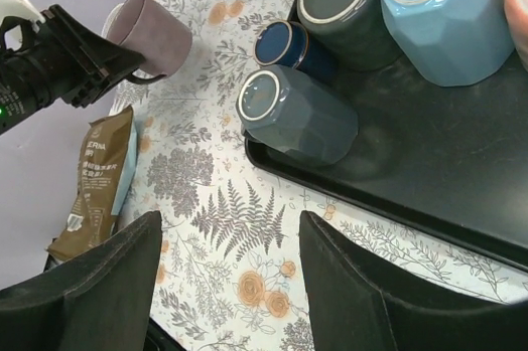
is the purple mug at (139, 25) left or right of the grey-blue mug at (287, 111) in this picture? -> Left
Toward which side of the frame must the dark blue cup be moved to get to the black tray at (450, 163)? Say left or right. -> Right
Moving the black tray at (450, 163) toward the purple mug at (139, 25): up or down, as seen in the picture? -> Up
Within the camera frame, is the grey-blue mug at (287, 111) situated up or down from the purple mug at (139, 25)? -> Down
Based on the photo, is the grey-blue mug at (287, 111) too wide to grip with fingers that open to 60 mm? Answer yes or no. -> Yes
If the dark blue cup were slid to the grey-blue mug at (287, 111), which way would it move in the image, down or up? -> Down
